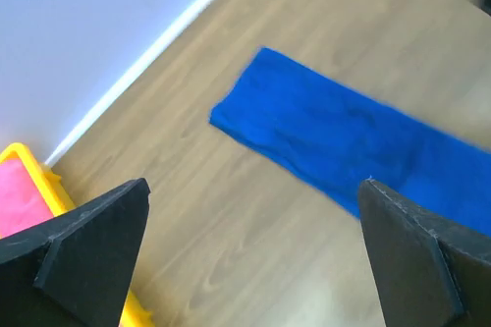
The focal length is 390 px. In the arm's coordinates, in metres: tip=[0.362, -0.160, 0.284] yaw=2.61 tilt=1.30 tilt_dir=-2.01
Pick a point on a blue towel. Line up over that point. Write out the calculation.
Blue towel: pixel (338, 138)
Spot straight below the gripper: (347, 257)
Gap right in the image ≈ 0.002 m
Gap up in the image ≈ 0.127 m
Image right, in the arm's axes = (cos(yaw), sin(yaw)) = (cos(2.61), sin(2.61)) = (-0.862, 0.507)
Image up, in the arm's axes = (-sin(yaw), cos(yaw)) = (-0.507, -0.862)
Move = gap right * image right + gap up * image up = 0.002 * (-0.862, 0.507) + 0.127 * (-0.507, -0.862) = (-0.066, -0.108) m
Goal = tip + move = (0.362, -0.160) + (-0.066, -0.108) = (0.296, -0.268) m
Length of the move = sqrt((-0.066)^2 + (-0.108)^2) = 0.127 m
Lined up before the move (within 0.02 m)? 0.127 >= 0.02, so no
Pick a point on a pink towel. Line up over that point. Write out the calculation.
Pink towel: pixel (11, 197)
Spot straight below the gripper: (347, 257)
Gap right in the image ≈ -0.387 m
Gap up in the image ≈ 0.078 m
Image right, in the arm's axes = (cos(yaw), sin(yaw)) = (cos(2.61), sin(2.61)) = (-0.862, 0.507)
Image up, in the arm's axes = (-sin(yaw), cos(yaw)) = (-0.507, -0.862)
Move = gap right * image right + gap up * image up = -0.387 * (-0.862, 0.507) + 0.078 * (-0.507, -0.862) = (0.294, -0.263) m
Goal = tip + move = (0.362, -0.160) + (0.294, -0.263) = (0.656, -0.423) m
Length of the move = sqrt(0.294^2 + (-0.263)^2) = 0.394 m
Lined up before the move (within 0.02 m)? 0.394 >= 0.02, so no
